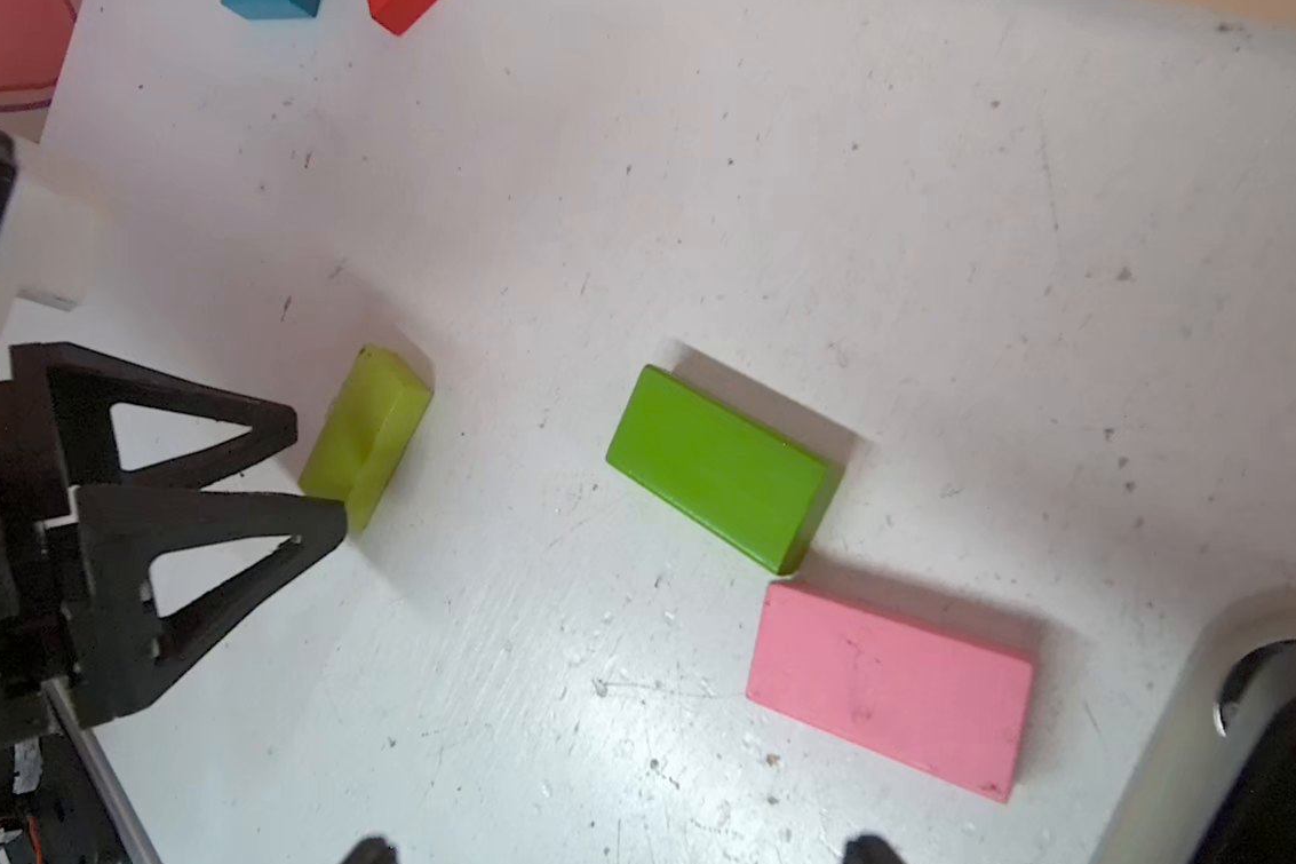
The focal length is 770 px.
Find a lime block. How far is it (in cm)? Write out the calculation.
Pixel: (379, 433)
Opposite edges: (327, 421), (403, 458)
Size in the image = sqrt((403 - 327)**2 + (458 - 421)**2) = 85 px
Real size ~ 3.3 cm
Depth = focal length * real size / size in the image = 770 * 3.3 / 85 = 29.9 cm
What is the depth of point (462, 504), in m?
0.269
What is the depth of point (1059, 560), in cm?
17.3
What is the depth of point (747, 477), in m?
0.199
